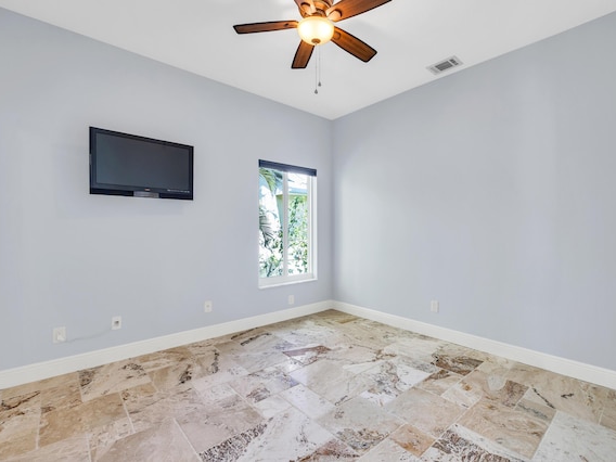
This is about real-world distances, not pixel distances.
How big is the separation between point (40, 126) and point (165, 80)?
1171mm

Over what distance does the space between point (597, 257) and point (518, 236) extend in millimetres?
543

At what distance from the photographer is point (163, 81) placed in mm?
3067

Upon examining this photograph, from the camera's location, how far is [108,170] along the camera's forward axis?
2.66 m

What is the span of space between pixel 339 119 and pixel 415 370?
3.44m

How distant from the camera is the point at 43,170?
2457mm

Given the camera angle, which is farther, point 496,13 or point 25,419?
point 496,13

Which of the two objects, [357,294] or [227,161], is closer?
[227,161]

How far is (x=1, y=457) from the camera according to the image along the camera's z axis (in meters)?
1.62

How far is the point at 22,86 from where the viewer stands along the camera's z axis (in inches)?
93.4

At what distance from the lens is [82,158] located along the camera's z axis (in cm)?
261

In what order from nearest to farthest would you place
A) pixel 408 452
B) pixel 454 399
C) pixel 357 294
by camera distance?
pixel 408 452
pixel 454 399
pixel 357 294

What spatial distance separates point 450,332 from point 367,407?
1.65 meters

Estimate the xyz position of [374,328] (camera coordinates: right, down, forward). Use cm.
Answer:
(81, 118, 379)

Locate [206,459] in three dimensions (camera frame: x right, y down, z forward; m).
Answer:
(-0.55, 1.23, 1.65)

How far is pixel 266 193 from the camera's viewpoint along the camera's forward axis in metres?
4.05

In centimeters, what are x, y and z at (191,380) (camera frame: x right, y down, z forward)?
(-95, 121, 248)

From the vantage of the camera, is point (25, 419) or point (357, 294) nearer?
point (25, 419)

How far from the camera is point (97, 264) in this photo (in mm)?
2685

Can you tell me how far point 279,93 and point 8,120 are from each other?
2568 mm

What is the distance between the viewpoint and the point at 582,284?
2.56 meters

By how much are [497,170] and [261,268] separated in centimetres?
283

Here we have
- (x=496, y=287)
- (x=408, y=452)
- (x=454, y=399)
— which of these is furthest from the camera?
(x=496, y=287)
